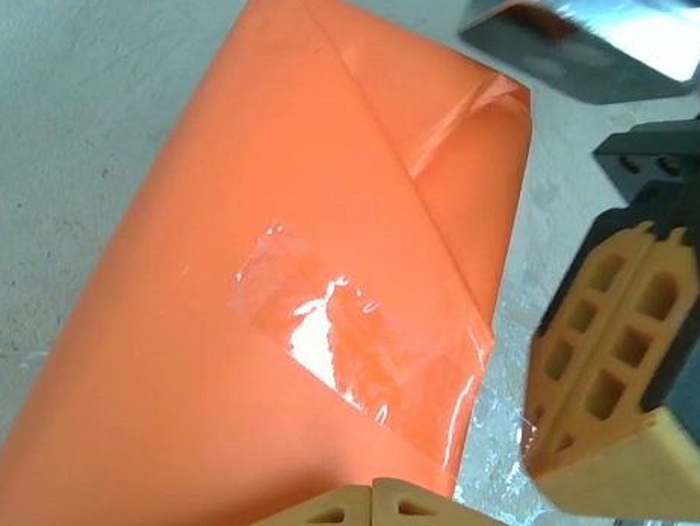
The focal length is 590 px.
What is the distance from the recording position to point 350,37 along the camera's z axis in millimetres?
120

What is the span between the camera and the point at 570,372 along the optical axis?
0.439 feet

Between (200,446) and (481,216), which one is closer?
(200,446)

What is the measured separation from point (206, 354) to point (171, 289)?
0.011 meters

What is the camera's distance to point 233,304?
93 mm

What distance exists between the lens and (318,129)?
10.7 cm

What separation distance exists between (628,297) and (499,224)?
0.114 ft

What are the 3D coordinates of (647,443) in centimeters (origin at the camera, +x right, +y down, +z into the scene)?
(5.7, 3.5, 11.0)

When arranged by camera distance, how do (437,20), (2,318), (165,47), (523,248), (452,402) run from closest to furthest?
(452,402), (2,318), (165,47), (523,248), (437,20)

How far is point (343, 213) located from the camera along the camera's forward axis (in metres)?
0.104

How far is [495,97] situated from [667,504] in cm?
9.3

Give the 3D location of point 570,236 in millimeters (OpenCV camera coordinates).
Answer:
(130, -15, 345)

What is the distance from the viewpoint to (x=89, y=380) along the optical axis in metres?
0.083

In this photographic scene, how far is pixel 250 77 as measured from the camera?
10.8cm

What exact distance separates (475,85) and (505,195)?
25mm

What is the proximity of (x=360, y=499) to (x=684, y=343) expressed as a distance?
6.9 cm

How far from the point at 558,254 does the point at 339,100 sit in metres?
0.258

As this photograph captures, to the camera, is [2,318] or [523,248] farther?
[523,248]

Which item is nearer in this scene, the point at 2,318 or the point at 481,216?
the point at 481,216

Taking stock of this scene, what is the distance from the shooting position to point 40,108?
25.2 cm

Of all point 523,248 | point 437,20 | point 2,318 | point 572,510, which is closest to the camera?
point 572,510

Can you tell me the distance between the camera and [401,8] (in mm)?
353

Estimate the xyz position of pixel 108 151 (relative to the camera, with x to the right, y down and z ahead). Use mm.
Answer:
(-104, -47, 257)
